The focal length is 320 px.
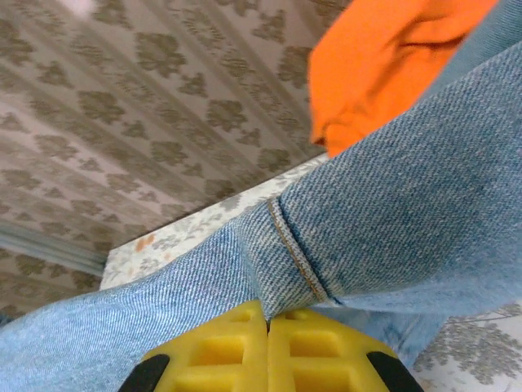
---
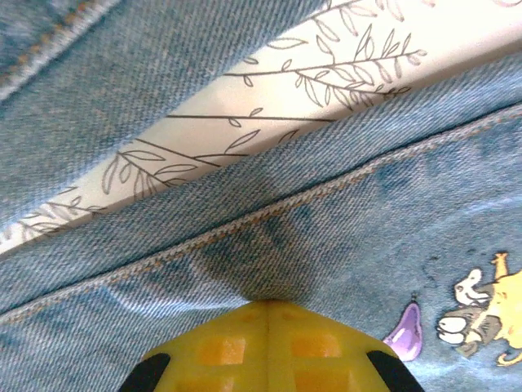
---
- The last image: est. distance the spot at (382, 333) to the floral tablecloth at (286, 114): 0.08 m
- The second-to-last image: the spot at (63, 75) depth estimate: 0.44 m
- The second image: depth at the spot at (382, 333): 0.11 m
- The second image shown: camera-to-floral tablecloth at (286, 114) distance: 0.07 m
